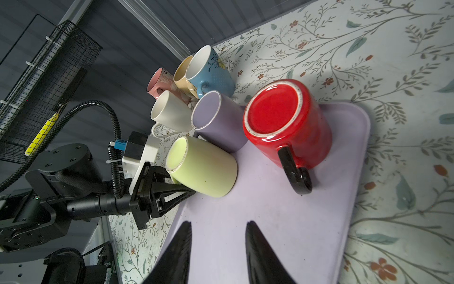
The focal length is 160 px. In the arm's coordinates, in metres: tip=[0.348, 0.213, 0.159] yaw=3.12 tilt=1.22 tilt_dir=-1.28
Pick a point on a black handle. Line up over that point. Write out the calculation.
Black handle: pixel (298, 176)
Spot straight below the gripper: (296, 245)
Error right in the picture ≈ 0.034 m
Error up in the picture ≈ 0.052 m
Picture right, in the arm's axes = (cos(yaw), sin(yaw)) = (cos(3.12), sin(3.12)) = (-1.000, 0.022)
Picture up, in the arm's axes = (-sin(yaw), cos(yaw)) = (-0.022, -1.000)
Move = error right * picture right + error up * picture up = 0.034 * (-1.000, 0.022) + 0.052 * (-0.022, -1.000) = (-0.035, -0.051) m
Goal = tip + move = (0.348, 0.213) + (-0.035, -0.051) = (0.313, 0.162) m
Distance to move = sqrt((-0.035)^2 + (-0.051)^2) = 0.062 m
Lined up already (within 0.02 m)? 0.062 >= 0.02, so no
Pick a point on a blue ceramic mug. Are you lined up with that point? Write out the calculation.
Blue ceramic mug: pixel (207, 72)
Spot straight below the gripper: (296, 245)
Error right in the picture ≈ -0.068 m
Error up in the picture ≈ 0.280 m
Picture right, in the arm's axes = (cos(yaw), sin(yaw)) = (cos(3.12), sin(3.12)) = (-1.000, 0.022)
Picture up, in the arm's axes = (-sin(yaw), cos(yaw)) = (-0.022, -1.000)
Move = error right * picture right + error up * picture up = -0.068 * (-1.000, 0.022) + 0.280 * (-0.022, -1.000) = (0.062, -0.281) m
Goal = tip + move = (0.348, 0.213) + (0.062, -0.281) = (0.410, -0.068) m
Distance to move = sqrt(0.062^2 + (-0.281)^2) = 0.288 m
Lined up (within 0.02 m)? 0.288 >= 0.02, so no
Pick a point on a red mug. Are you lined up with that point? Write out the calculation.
Red mug: pixel (286, 126)
Spot straight below the gripper: (296, 245)
Error right in the picture ≈ 0.043 m, ignoring height (the point only appears left of the landing spot because of the viewpoint)
Error up in the picture ≈ 0.087 m
Picture right, in the arm's axes = (cos(yaw), sin(yaw)) = (cos(3.12), sin(3.12)) = (-1.000, 0.022)
Picture up, in the arm's axes = (-sin(yaw), cos(yaw)) = (-0.022, -1.000)
Move = error right * picture right + error up * picture up = 0.043 * (-1.000, 0.022) + 0.087 * (-0.022, -1.000) = (-0.045, -0.086) m
Goal = tip + move = (0.348, 0.213) + (-0.045, -0.086) = (0.303, 0.127) m
Distance to move = sqrt((-0.045)^2 + (-0.086)^2) = 0.097 m
Lined up (within 0.02 m)? 0.097 >= 0.02, so no
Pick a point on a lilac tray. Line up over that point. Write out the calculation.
Lilac tray: pixel (303, 224)
Spot straight below the gripper: (296, 245)
Error right in the picture ≈ 0.014 m
Error up in the picture ≈ 0.019 m
Picture right, in the arm's axes = (cos(yaw), sin(yaw)) = (cos(3.12), sin(3.12)) = (-1.000, 0.022)
Picture up, in the arm's axes = (-sin(yaw), cos(yaw)) = (-0.022, -1.000)
Move = error right * picture right + error up * picture up = 0.014 * (-1.000, 0.022) + 0.019 * (-0.022, -1.000) = (-0.014, -0.019) m
Goal = tip + move = (0.348, 0.213) + (-0.014, -0.019) = (0.334, 0.194) m
Distance to move = sqrt((-0.014)^2 + (-0.019)^2) = 0.024 m
Lined up already (within 0.02 m)? 0.024 >= 0.02, so no
